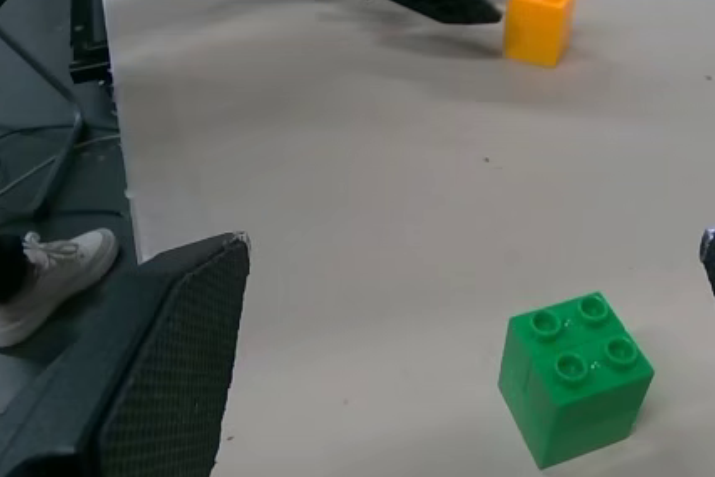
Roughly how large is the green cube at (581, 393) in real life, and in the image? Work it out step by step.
Real size: about 4.4 cm
Edges: (549, 307), (601, 445)
Size in pixels = sqrt((601 - 549)^2 + (445 - 307)^2) = 147 px
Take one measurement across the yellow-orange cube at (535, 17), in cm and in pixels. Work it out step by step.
Real size: about 3.3 cm
Edges: (505, 12), (570, 23)
Size in pixels = sqrt((570 - 505)^2 + (23 - 12)^2) = 66 px
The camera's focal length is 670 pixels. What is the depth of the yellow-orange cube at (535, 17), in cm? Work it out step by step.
Distance from the camera = focal length * real size / size in pixels = 670 * 3.3 / 66 = 33.5 cm
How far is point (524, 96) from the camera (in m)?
0.34
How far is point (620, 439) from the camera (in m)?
0.20
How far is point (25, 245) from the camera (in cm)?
109.3
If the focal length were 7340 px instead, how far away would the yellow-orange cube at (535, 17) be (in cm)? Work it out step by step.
Distance from the camera = focal length * real size / size in pixels = 7340 * 3.3 / 66 = 367.0 cm
